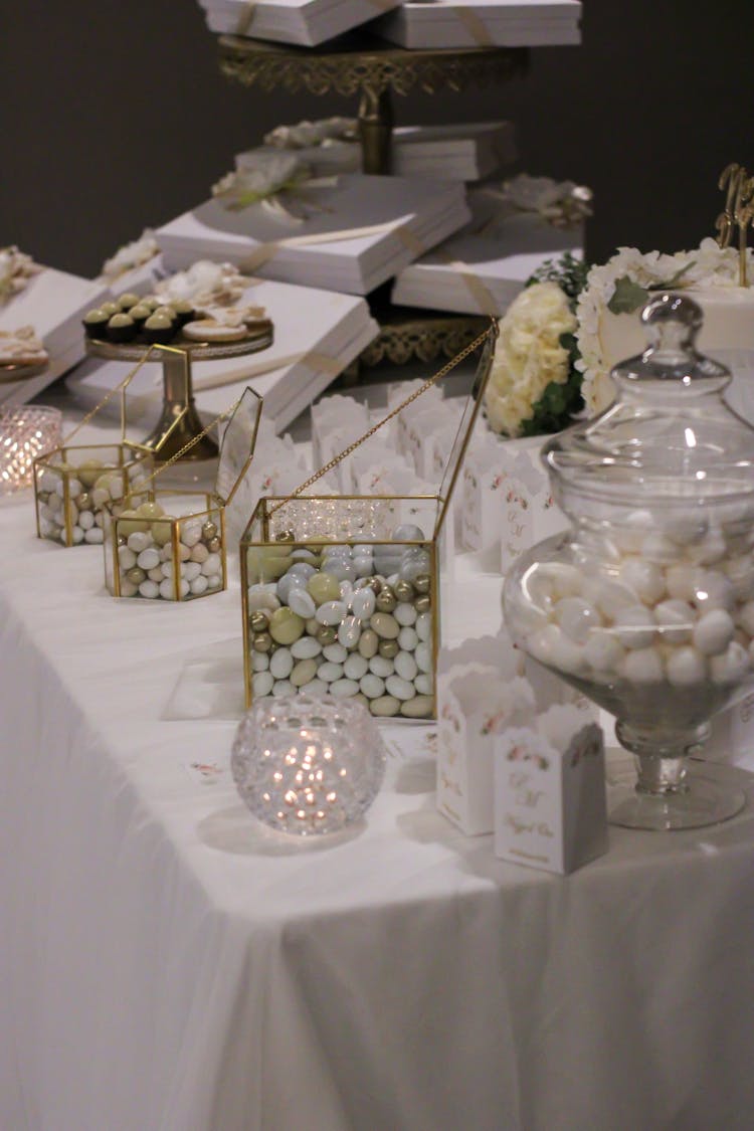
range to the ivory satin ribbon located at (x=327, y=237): 2.47 m
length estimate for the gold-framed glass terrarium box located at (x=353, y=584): 0.28 m
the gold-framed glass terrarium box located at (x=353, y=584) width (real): 0.15 m
